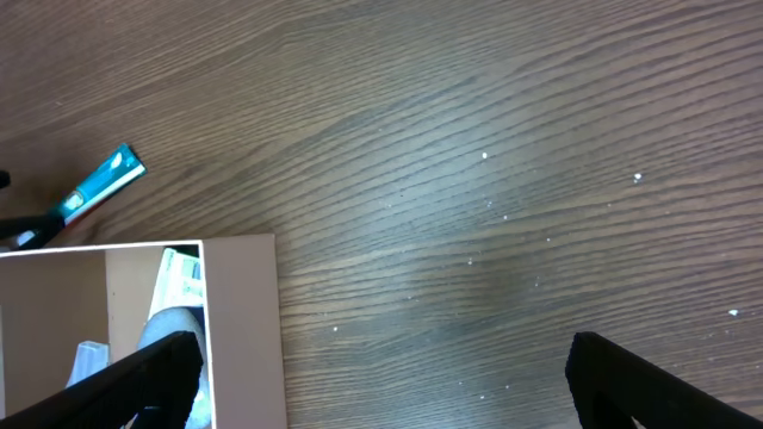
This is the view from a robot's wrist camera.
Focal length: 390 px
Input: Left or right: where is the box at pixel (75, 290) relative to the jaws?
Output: Left.
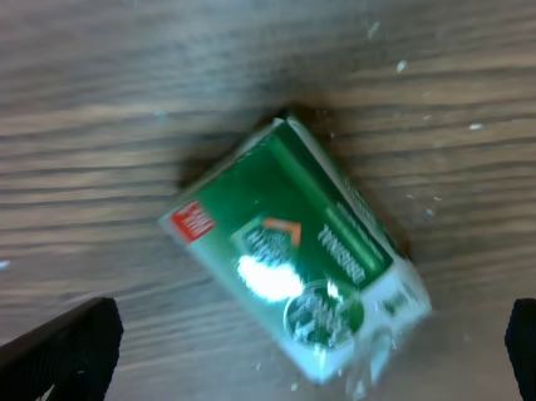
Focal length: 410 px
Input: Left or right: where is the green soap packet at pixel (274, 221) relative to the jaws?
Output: Left.
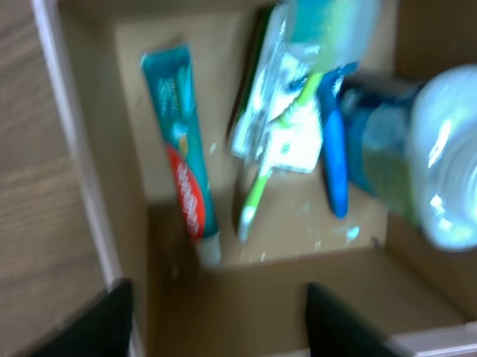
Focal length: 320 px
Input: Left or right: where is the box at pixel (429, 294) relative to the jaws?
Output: Right.
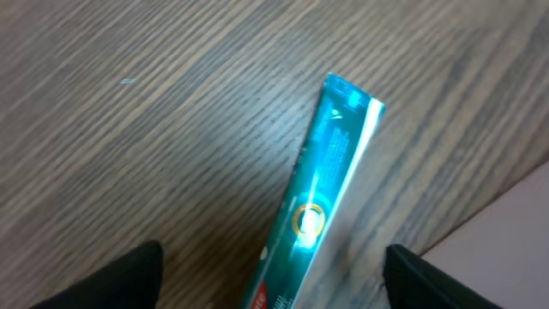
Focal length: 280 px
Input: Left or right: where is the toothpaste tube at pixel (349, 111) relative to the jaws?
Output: Right.
